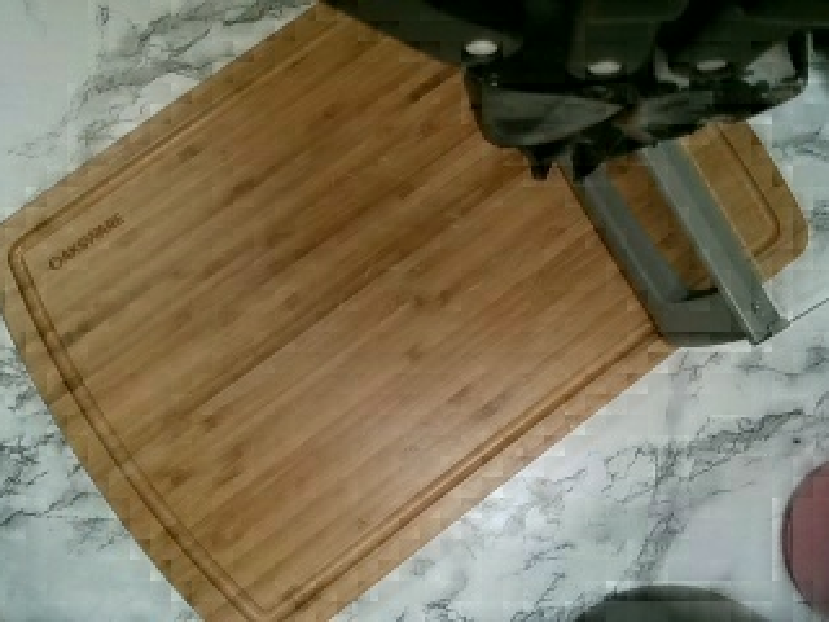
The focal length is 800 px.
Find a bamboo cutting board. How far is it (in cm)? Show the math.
Position in the image: (353, 312)
Opposite edges: (171, 107), (457, 514)
Size in pixels = sqrt((457 - 171)**2 + (514 - 107)**2) = 497 px
Physical size ~ 29.2 cm
Depth = focal length * physical size / size in pixels = 800 * 29.2 / 497 = 47.0 cm
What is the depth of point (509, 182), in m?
0.469
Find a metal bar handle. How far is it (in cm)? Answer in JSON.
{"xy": [713, 244], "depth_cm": 40.0}
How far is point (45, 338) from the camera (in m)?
0.457
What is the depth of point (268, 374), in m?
0.455
